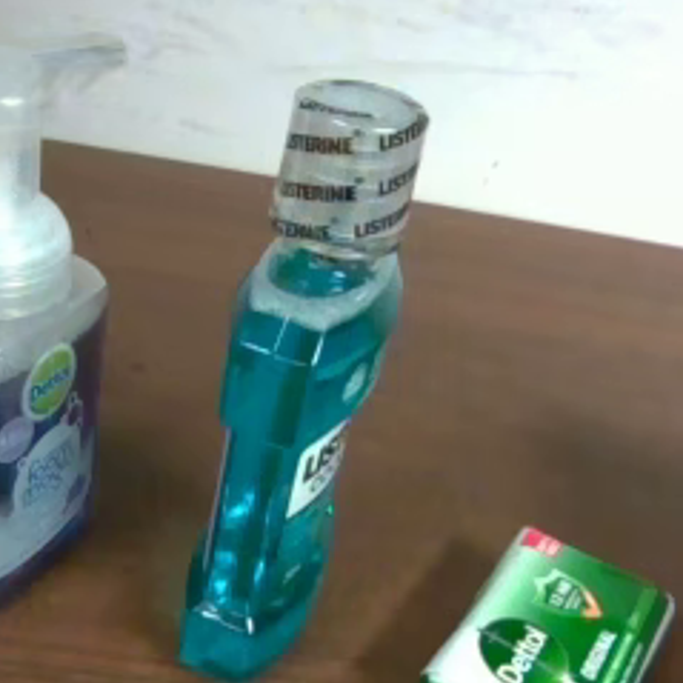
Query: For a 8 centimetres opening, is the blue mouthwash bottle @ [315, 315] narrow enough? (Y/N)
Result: Y.
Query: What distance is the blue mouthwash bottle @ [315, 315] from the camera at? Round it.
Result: Estimated at 21 centimetres.
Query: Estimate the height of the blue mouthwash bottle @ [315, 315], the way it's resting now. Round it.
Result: I'd say 17 centimetres.
